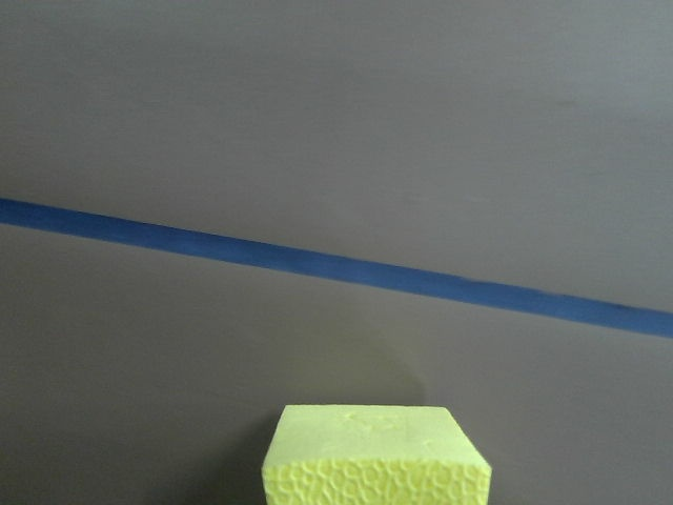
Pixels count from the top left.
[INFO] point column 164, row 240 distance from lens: 193 mm.
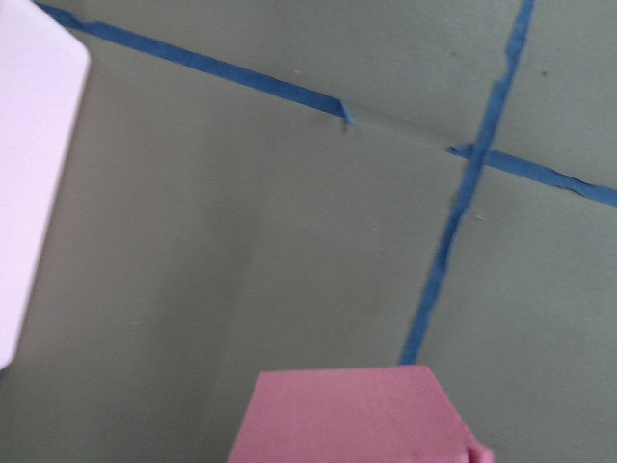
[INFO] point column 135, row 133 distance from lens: 290 mm.
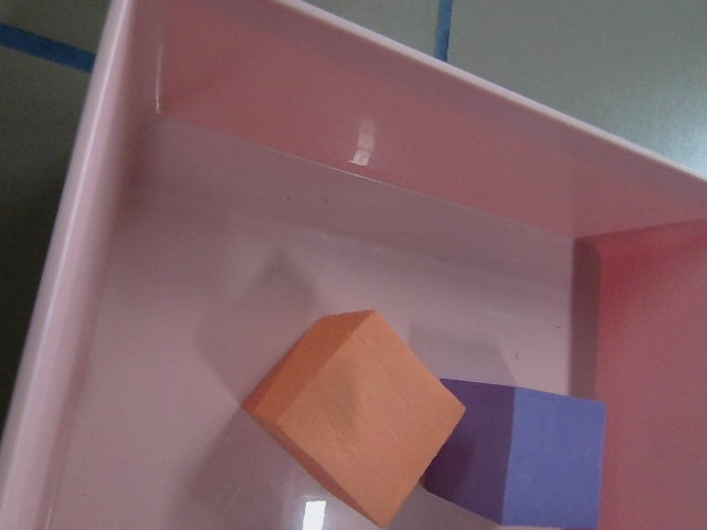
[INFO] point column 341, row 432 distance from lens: 200 mm.
